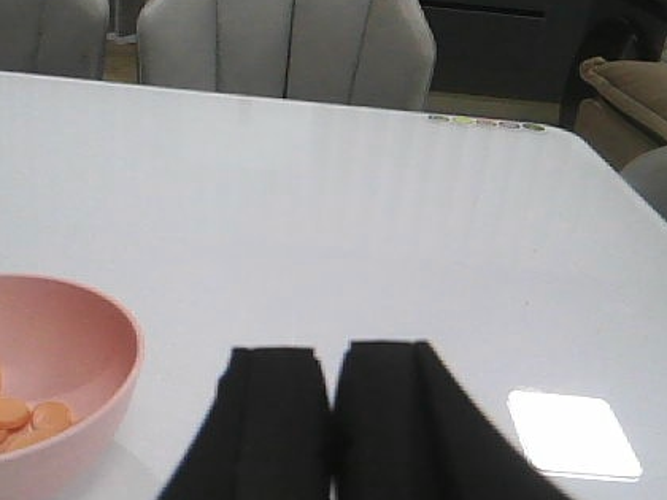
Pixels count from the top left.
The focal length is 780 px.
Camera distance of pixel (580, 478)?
40.0 cm
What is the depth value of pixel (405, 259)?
58.4 cm
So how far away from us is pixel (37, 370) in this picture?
39.5 cm
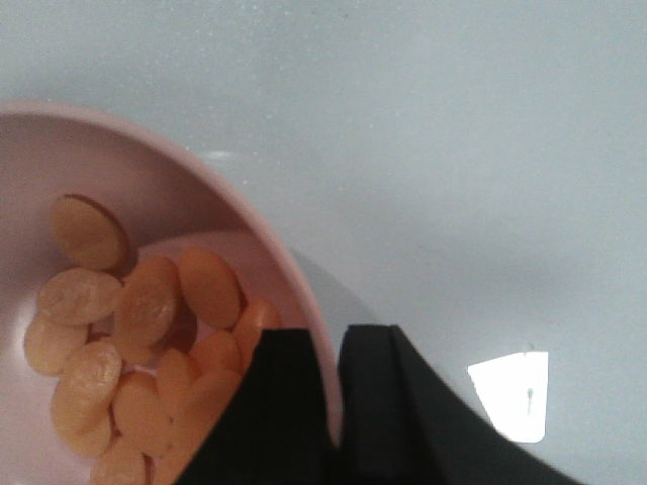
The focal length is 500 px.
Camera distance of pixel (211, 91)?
16.1 cm
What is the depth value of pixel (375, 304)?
16.0 cm
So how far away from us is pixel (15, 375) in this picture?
16.5 cm
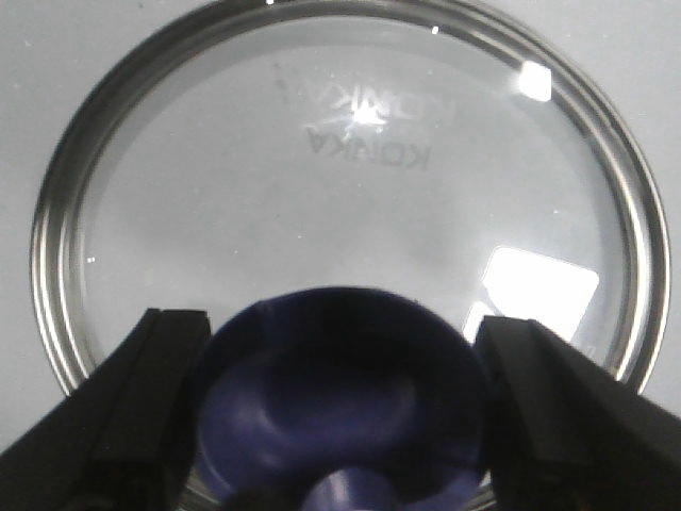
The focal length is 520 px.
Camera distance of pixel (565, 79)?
13.4 cm
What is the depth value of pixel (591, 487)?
7.5 cm
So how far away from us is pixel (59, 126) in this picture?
14.3 cm
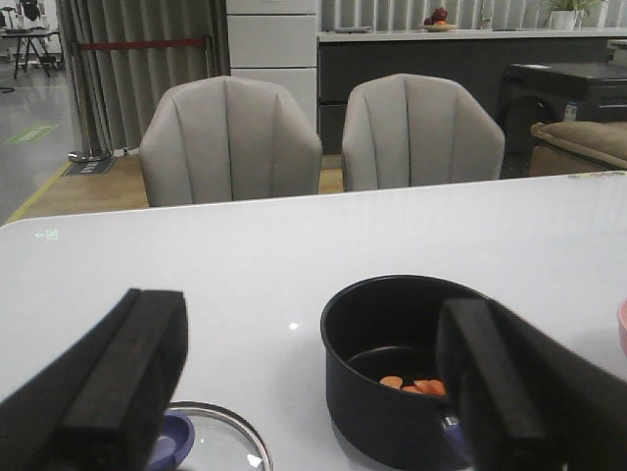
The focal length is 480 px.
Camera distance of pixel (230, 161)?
137.8 cm
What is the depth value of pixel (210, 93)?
134.8 cm
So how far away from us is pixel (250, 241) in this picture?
76.6 cm
